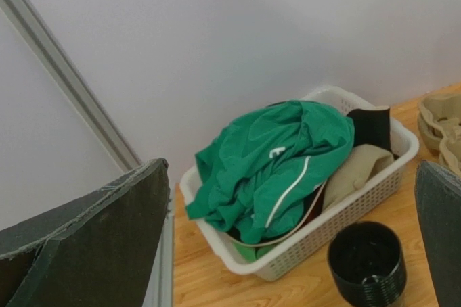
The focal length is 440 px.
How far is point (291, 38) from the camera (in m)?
0.793
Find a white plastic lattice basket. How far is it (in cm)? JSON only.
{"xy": [315, 233], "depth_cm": 65.2}
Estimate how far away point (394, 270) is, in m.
0.492
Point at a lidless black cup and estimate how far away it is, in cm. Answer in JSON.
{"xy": [363, 257], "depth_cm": 57.2}
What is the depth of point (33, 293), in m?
0.072
